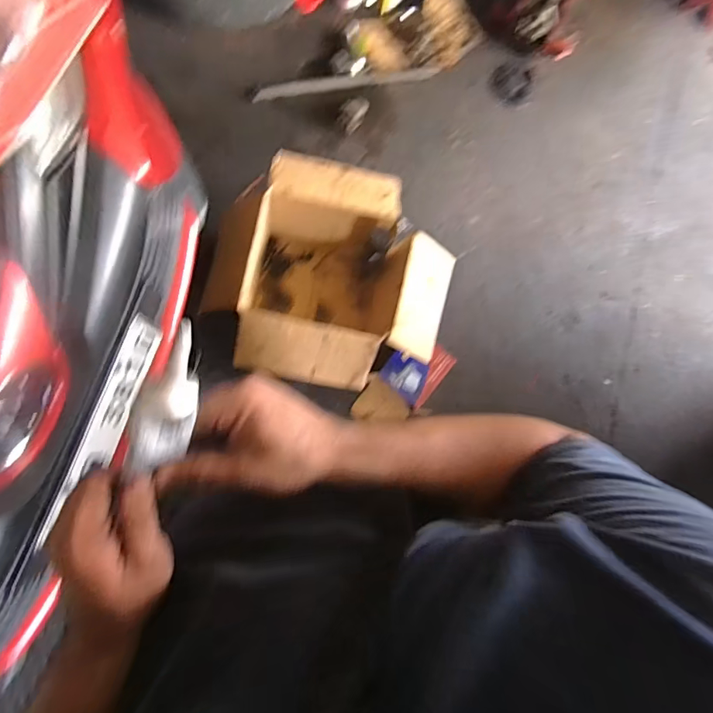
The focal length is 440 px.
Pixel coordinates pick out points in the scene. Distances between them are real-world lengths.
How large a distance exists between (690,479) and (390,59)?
6.019 feet

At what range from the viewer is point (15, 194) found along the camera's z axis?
56.7 cm

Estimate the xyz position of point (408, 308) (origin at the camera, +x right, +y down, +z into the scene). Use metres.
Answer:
(0.149, -0.138, 1.271)

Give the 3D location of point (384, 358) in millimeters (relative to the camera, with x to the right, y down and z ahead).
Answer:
(88, 6, 1405)

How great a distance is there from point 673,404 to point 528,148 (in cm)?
115.1

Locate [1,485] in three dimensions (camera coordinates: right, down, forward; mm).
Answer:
(-479, 174, 594)

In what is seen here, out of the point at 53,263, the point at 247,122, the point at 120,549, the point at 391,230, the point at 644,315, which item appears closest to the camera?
the point at 120,549

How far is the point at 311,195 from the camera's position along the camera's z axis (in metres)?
1.28

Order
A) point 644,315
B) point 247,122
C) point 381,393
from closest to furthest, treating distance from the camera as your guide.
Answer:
point 381,393 < point 247,122 < point 644,315

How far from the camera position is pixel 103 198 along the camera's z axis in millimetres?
672

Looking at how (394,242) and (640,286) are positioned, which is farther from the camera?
(640,286)

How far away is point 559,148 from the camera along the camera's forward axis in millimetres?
1809

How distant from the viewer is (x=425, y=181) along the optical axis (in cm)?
171.1

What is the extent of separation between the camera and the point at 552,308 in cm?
169.6

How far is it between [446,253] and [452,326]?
40.8 centimetres

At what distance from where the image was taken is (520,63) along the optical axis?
187.4 cm

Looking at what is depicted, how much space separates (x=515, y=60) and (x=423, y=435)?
6.919 feet

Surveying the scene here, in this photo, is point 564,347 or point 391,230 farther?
point 564,347

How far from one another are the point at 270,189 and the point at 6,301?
86.8 centimetres

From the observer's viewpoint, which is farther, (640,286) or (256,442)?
(640,286)

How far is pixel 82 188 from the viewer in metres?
0.65

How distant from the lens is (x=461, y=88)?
181.0 cm

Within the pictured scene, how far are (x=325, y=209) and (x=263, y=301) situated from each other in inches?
14.86
